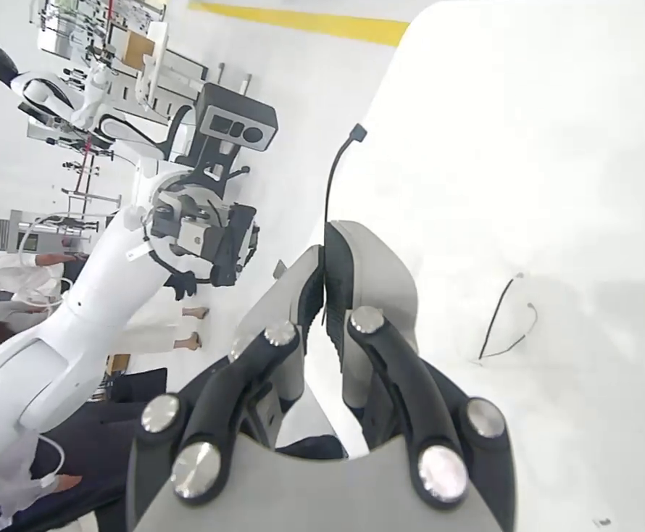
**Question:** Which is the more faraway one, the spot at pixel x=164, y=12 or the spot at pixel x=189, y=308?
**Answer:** The spot at pixel x=164, y=12

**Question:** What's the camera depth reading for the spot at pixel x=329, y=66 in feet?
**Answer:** 6 ft

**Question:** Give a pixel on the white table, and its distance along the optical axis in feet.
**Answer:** x=557, y=138, 1 ft

